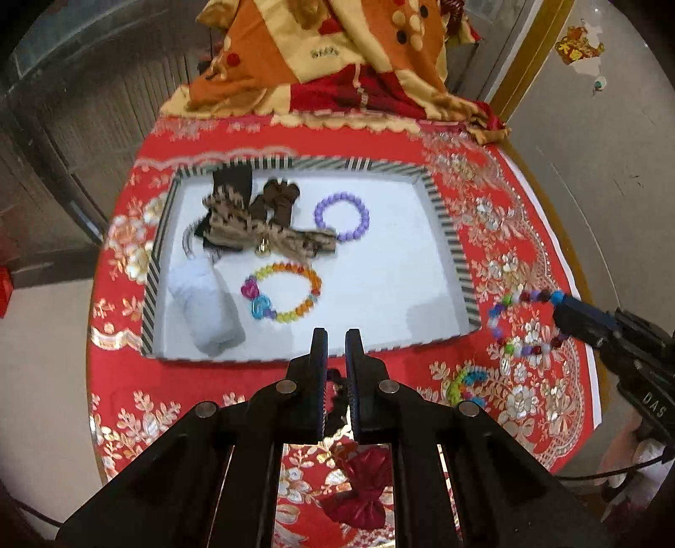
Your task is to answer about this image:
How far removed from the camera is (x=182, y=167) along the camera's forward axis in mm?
261

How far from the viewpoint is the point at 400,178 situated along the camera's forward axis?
1.103 ft

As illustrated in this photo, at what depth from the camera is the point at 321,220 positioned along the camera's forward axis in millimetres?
291

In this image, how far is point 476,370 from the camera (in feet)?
0.824

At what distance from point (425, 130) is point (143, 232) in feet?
1.661

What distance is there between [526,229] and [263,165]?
442 mm

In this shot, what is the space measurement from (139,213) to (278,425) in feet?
1.097

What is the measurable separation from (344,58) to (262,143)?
271 mm

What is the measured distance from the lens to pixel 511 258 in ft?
1.090

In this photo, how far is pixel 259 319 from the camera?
0.239 meters

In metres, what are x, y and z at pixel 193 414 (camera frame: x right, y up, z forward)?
(-0.041, -0.040, 0.060)

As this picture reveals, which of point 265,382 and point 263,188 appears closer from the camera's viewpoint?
point 265,382

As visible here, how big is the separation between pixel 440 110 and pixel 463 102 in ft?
0.267

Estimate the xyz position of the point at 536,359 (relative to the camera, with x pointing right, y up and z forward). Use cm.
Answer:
(28.3, -11.7, 26.8)

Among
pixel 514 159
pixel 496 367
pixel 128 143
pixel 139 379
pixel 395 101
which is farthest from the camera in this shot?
pixel 128 143

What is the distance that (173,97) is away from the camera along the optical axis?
14.19 inches

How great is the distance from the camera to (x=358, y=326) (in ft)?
0.828

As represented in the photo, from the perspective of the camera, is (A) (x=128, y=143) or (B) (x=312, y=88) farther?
(A) (x=128, y=143)

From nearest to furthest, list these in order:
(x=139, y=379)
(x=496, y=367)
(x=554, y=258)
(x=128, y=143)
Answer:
(x=139, y=379), (x=496, y=367), (x=554, y=258), (x=128, y=143)

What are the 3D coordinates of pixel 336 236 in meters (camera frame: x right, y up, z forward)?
(0.002, 0.040, 0.261)

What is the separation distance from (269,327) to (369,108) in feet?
1.398

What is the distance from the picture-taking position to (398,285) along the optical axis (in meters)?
0.277

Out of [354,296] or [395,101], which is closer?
[354,296]
